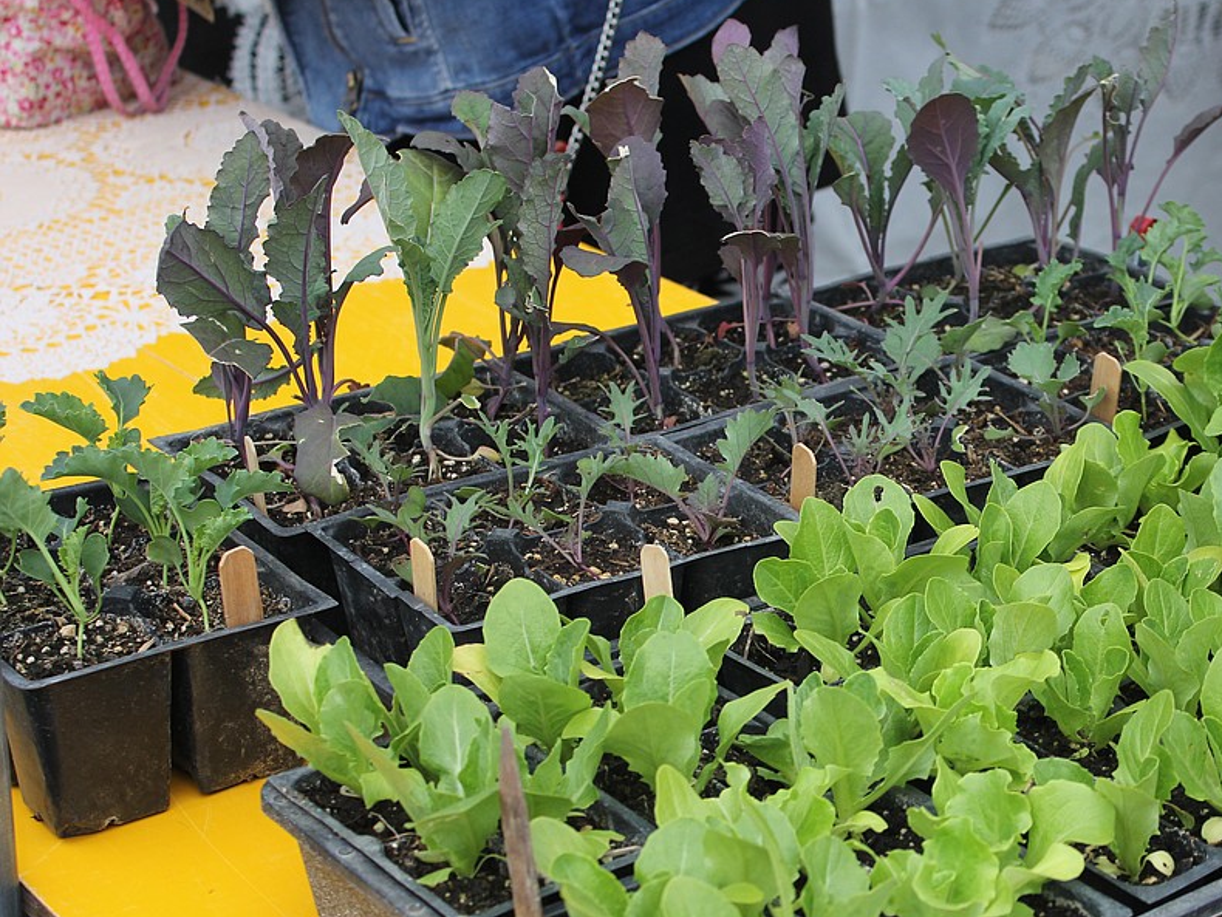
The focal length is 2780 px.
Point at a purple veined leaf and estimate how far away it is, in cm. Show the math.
Pixel: (764, 105)
Edge pixels: (732, 47), (802, 177)
Apparent size = sqrt((802 - 732)^2 + (177 - 47)^2) = 148 px
True size ≈ 8.2 cm
Depth = focal length * true size / apparent size = 2780 * 8.2 / 148 = 154.0 cm
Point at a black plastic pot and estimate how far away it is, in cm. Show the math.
Pixel: (235, 690)
Edge pixels: (195, 786), (285, 566)
Apparent size = sqrt((285 - 195)^2 + (786 - 566)^2) = 238 px
True size ≈ 11.0 cm
Depth = focal length * true size / apparent size = 2780 * 11.0 / 238 = 128.5 cm
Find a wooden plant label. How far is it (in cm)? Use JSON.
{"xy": [522, 854], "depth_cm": 111.0}
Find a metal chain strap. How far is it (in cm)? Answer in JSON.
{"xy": [605, 36], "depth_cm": 190.3}
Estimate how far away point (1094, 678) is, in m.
1.251
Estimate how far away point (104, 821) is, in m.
1.286
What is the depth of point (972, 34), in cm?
246.0
